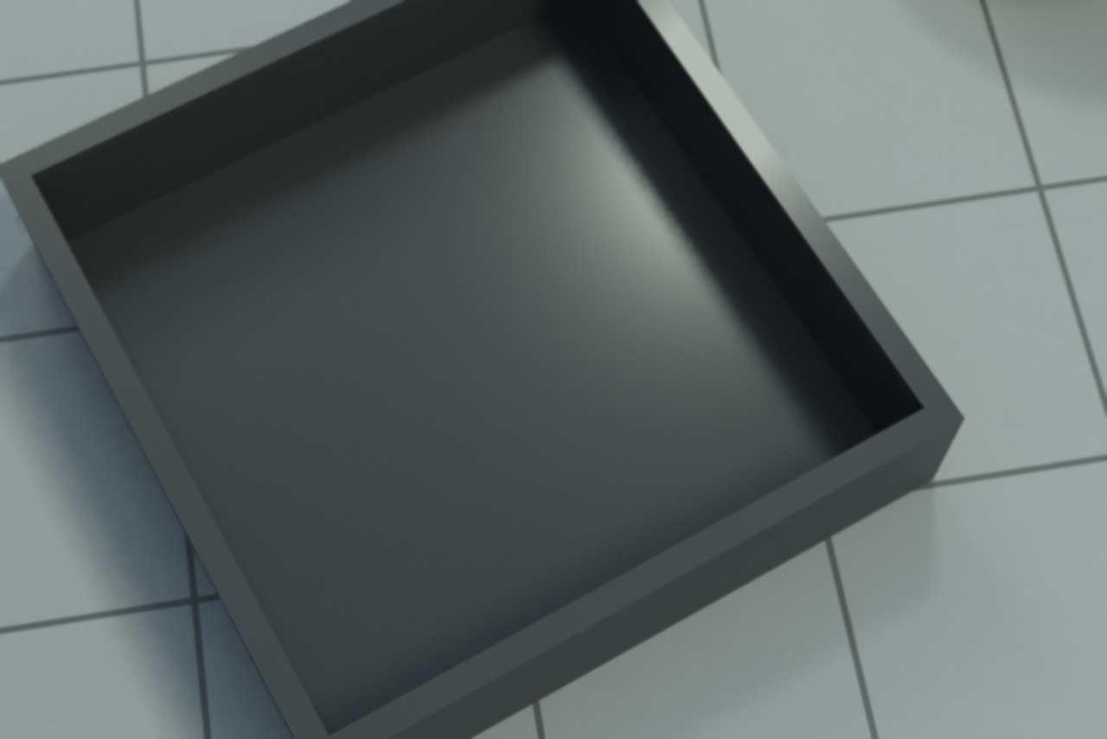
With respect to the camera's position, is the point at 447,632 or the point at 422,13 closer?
the point at 447,632

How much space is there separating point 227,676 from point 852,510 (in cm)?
11.1

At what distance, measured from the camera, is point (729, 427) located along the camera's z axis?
0.352 m

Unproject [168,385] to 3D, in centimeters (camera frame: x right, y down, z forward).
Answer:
(-7.0, 0.3, 35.5)

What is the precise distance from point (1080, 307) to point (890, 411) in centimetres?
5.0

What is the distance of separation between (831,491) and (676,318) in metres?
0.055

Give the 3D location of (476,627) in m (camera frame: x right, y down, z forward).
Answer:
(-0.013, 0.044, 0.337)

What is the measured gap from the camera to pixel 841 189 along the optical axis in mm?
376

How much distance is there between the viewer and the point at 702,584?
327 millimetres

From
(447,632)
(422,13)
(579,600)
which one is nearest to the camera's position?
(579,600)

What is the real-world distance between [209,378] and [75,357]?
0.026m

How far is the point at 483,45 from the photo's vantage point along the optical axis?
1.263ft

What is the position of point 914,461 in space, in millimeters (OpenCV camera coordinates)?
(61, 16, 333)

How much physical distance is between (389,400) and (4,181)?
0.077 metres

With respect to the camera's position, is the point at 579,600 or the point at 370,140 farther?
the point at 370,140

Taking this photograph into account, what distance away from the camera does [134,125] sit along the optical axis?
347 mm

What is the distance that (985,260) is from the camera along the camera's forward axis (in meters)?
0.370

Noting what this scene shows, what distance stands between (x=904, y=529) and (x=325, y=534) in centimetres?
10.2

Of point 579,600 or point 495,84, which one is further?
point 495,84

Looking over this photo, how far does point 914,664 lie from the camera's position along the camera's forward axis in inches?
13.31

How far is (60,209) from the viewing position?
1.171ft

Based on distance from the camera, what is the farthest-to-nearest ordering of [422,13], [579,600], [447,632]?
[422,13]
[447,632]
[579,600]

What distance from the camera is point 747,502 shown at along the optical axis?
34.7 centimetres
